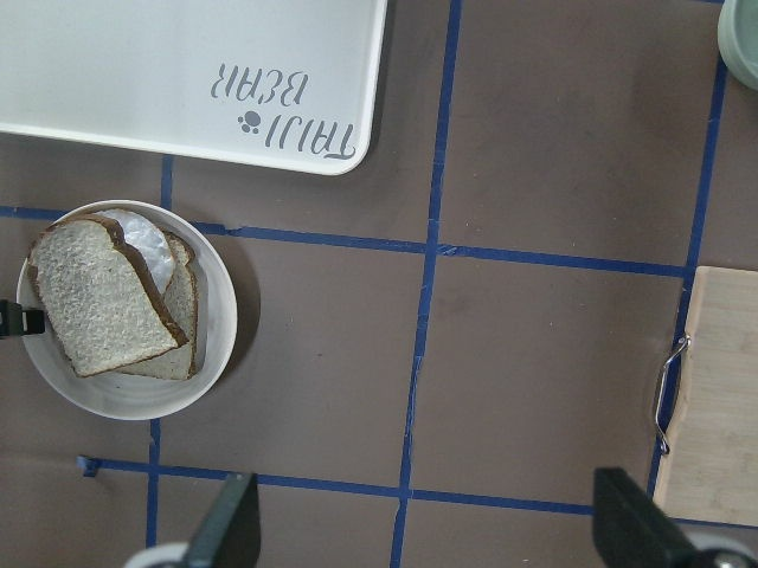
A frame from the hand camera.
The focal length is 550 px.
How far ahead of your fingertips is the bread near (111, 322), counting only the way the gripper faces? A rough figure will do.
Approximately 32 centimetres.
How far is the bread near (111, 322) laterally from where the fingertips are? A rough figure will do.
Should be 25 centimetres left.
